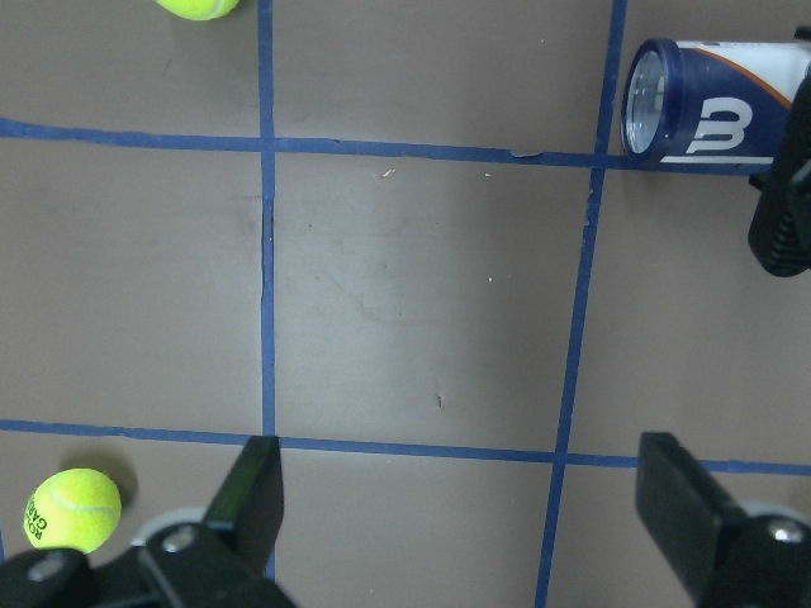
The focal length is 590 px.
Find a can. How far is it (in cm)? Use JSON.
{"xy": [705, 101], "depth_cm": 33.3}
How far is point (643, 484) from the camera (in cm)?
13.9
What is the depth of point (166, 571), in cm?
9.0
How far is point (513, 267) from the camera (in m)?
0.453
